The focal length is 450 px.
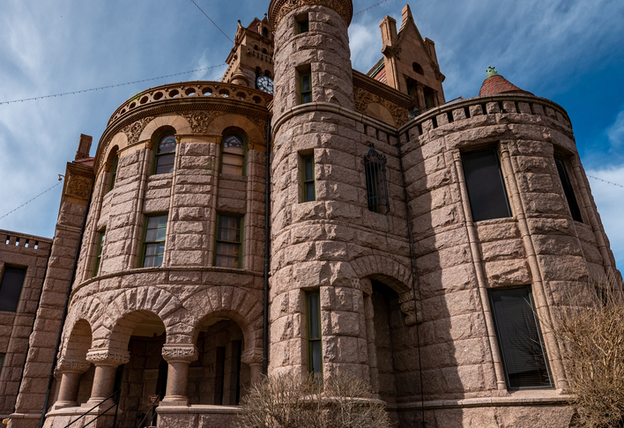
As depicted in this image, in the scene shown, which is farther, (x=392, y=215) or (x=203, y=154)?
(x=203, y=154)

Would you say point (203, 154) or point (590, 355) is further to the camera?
point (203, 154)

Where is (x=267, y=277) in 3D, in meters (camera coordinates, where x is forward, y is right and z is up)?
(13.67, -1.35, -1.93)

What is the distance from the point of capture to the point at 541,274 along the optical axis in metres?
10.5

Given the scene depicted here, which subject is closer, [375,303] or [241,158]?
[375,303]

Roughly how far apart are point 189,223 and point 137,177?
2.88m

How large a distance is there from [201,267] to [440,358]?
280 inches

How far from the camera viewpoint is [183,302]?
512 inches

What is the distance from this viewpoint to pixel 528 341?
1020 centimetres

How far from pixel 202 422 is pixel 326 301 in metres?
4.73

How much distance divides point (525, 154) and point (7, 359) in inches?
771

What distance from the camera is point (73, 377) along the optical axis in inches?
560

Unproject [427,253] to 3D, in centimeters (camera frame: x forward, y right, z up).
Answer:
(1221, 309, -105)

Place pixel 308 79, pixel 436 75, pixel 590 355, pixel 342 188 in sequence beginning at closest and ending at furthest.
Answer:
1. pixel 590 355
2. pixel 342 188
3. pixel 308 79
4. pixel 436 75

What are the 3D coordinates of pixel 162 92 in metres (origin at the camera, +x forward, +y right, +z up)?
(16.78, -5.51, 4.49)

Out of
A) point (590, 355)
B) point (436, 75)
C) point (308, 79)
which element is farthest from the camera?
point (436, 75)

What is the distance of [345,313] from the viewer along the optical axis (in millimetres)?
10462

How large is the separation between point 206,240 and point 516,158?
911 cm

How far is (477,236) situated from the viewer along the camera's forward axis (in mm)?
11518

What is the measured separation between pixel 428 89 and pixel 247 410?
18.0m

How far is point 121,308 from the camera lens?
1323cm

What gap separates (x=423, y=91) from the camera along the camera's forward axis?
22.1 m

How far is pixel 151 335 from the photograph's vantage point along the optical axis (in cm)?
1634
